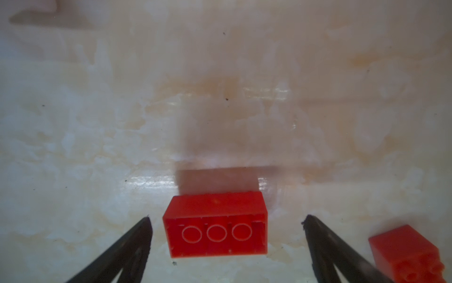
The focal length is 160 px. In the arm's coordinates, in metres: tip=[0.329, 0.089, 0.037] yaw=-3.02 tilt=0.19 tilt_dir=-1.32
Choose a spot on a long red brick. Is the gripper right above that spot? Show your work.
Long red brick: pixel (214, 235)
Spot straight below the gripper: (226, 216)
Offset right in the picture: about -0.008 m
Offset up in the picture: about -0.013 m
Picture right, in the arm's axes = (cos(yaw), sin(yaw)) = (cos(-3.02), sin(-3.02)) = (-0.993, -0.121)
Picture up, in the arm's axes = (-sin(yaw), cos(yaw)) = (0.121, -0.993)
Move = offset right * picture right + offset up * picture up = -0.008 * (-0.993, -0.121) + (-0.013) * (0.121, -0.993) = (0.006, 0.014) m
Goal = tip + move = (0.329, 0.089) + (0.006, 0.014) = (0.335, 0.103) m
Distance to move = sqrt(0.006^2 + 0.014^2) = 0.015 m
Lined up (within 0.02 m)? 0.015 < 0.02, so yes
